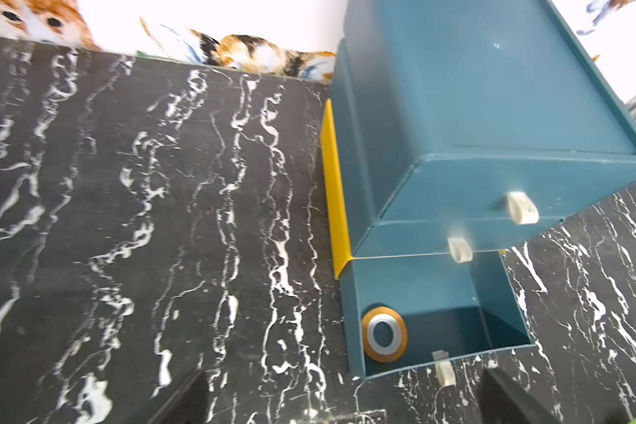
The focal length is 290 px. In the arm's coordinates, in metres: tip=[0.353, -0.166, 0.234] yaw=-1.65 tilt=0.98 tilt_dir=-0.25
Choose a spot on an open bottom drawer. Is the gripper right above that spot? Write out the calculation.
Open bottom drawer: pixel (415, 290)
Spot straight below the gripper: (290, 384)
Gap right in the image ≈ 0.142 m
Gap up in the image ≈ 0.096 m
Image right, in the arm's axes = (cos(yaw), sin(yaw)) = (cos(-1.65), sin(-1.65)) = (-0.079, -0.997)
Image up, in the arm's axes = (-sin(yaw), cos(yaw)) = (0.997, -0.079)
Move = gap right × image right + gap up × image up = 0.142 × (-0.079, -0.997) + 0.096 × (0.997, -0.079) = (0.084, -0.149) m
Target = tip + move = (0.353, -0.166) + (0.084, -0.149) = (0.437, -0.315) m
Length of the move = √(0.084² + (-0.149)²) = 0.171 m
Lined up (within 0.02 m)? 0.171 ≥ 0.02, so no
